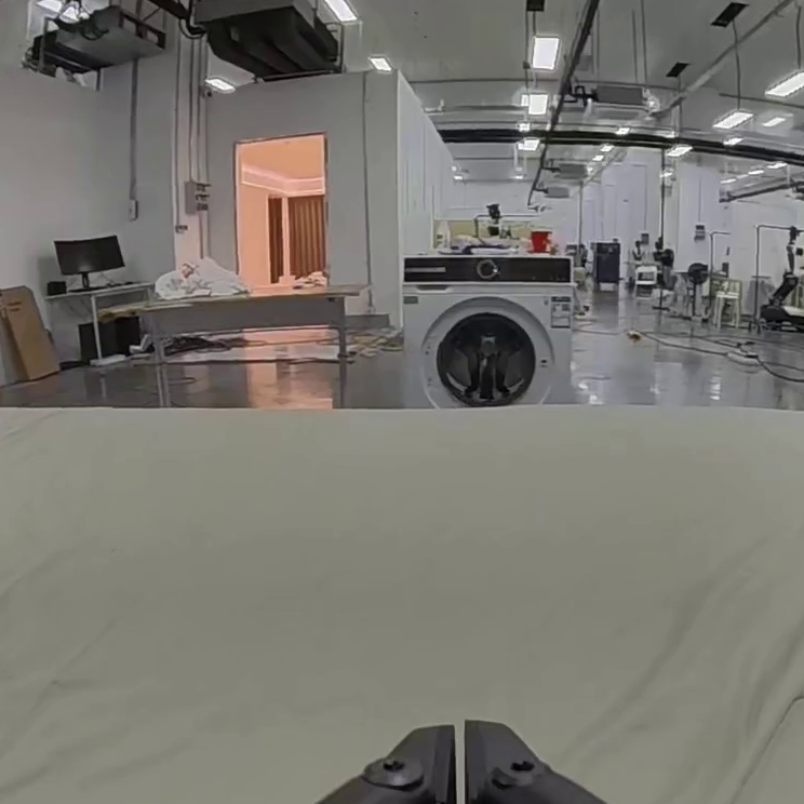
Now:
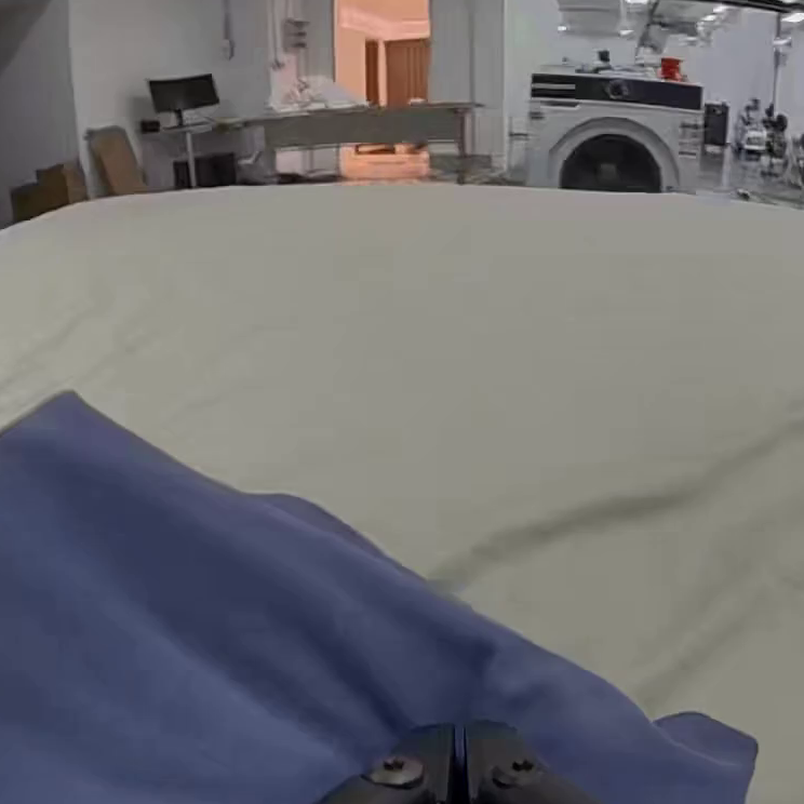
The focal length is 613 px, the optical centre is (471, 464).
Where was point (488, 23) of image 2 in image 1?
[382, 183]
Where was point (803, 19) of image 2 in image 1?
[684, 153]
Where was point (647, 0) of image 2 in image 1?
[537, 147]
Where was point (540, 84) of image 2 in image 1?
[414, 269]
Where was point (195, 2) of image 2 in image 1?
[102, 160]
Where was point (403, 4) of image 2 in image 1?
[302, 163]
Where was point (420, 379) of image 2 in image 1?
[180, 782]
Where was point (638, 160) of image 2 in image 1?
[513, 334]
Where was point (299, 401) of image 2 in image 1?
[82, 803]
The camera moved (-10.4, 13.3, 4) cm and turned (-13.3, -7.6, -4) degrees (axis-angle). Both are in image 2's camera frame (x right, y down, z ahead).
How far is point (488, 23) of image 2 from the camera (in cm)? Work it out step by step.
In image 1: (382, 183)
Lens distortion: too large to triangulate
Depth by eye: about 542.1 cm
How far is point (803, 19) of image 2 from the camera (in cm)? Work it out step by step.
In image 1: (684, 153)
Lens distortion: too large to triangulate
Depth by eye: about 549.1 cm
